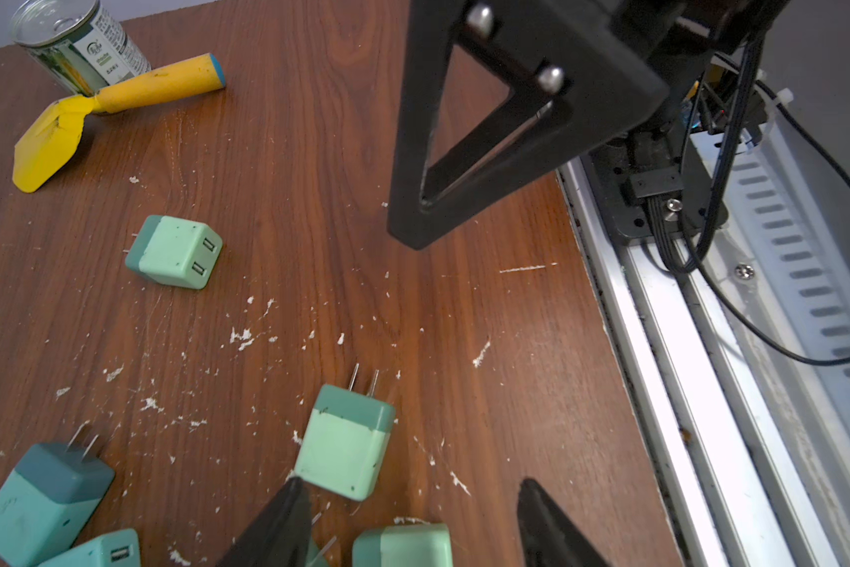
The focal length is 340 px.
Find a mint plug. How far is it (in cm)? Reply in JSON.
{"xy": [345, 456], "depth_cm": 16.8}
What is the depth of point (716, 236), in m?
0.214
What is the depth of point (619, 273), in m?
0.218
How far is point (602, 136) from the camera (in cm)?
7.9
